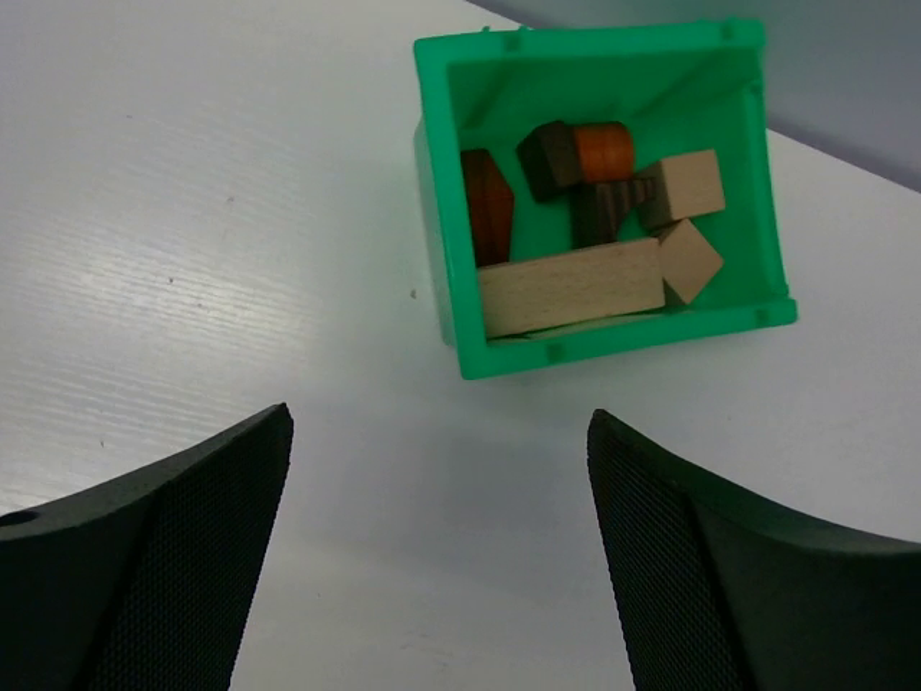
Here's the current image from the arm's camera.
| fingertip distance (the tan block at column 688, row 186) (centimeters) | 18.7 |
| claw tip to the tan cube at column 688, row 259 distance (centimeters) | 17.5 |
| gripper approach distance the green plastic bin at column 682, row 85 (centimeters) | 16.7 |
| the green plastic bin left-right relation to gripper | right |
